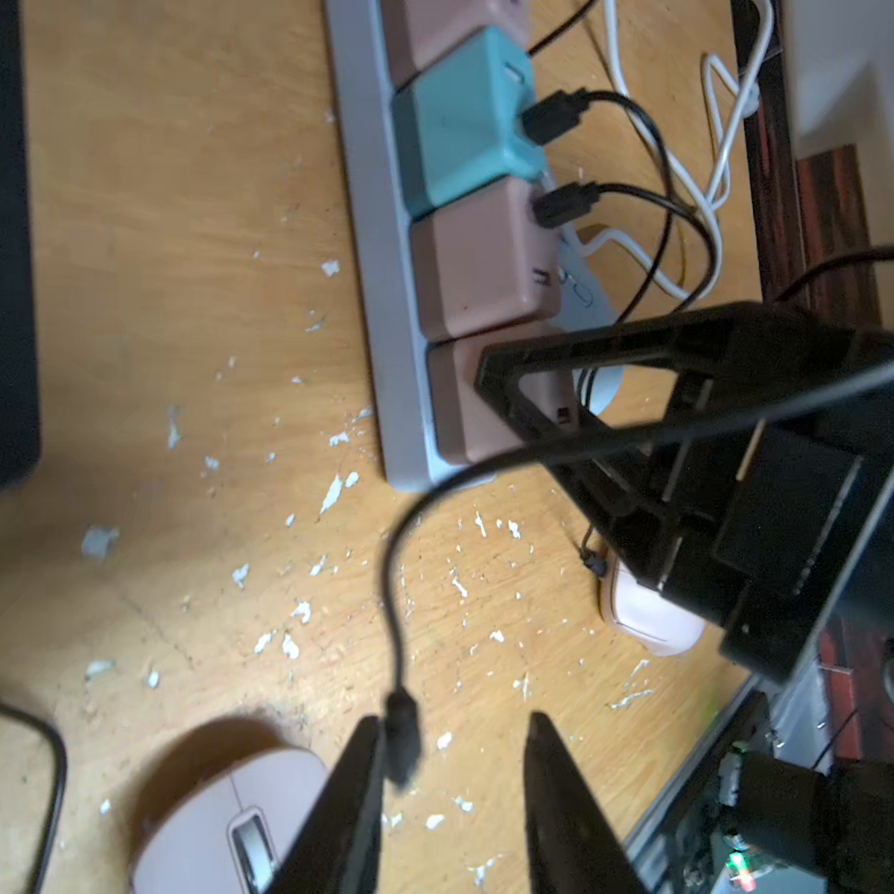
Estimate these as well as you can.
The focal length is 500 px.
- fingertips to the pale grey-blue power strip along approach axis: 10.8 centimetres.
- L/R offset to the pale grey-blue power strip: Left: 1.1 centimetres.
